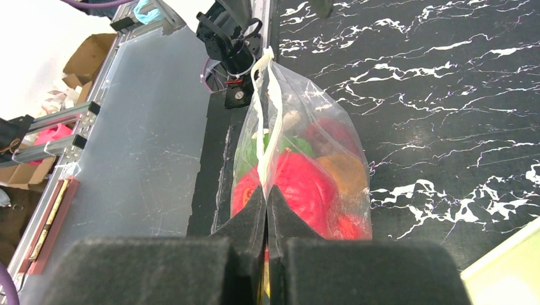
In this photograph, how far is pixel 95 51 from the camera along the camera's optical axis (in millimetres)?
2322

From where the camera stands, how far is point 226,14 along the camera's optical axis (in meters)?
0.472

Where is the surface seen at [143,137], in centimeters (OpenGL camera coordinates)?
(-28.8, 3.5, -62.5)

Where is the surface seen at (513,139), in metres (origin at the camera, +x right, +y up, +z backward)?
(0.295, 0.016, -0.330)

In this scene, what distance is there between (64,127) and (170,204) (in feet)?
1.681

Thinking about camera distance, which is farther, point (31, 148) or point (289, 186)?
point (31, 148)

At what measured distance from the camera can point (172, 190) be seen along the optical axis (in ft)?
1.676

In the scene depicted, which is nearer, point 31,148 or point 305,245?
point 305,245

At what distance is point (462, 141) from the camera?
1.156 feet

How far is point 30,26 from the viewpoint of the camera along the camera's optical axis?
2.061 m

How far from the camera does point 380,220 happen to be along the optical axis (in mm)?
347

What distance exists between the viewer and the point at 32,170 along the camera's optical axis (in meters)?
1.696

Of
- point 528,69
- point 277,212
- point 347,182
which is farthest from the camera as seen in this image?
point 528,69

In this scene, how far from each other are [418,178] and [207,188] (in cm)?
32.7

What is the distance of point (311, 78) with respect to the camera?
50.6 centimetres

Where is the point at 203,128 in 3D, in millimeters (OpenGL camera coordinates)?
(-135, 49, -558)

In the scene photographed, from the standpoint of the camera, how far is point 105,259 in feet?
0.104

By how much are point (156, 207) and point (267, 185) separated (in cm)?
44.4

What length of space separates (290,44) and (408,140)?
320 millimetres

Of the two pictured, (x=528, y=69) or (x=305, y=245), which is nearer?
(x=305, y=245)

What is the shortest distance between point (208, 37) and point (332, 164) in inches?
14.91

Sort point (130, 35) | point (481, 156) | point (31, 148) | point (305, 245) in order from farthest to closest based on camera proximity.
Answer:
point (130, 35) → point (31, 148) → point (481, 156) → point (305, 245)

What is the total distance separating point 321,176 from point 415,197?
0.232 m
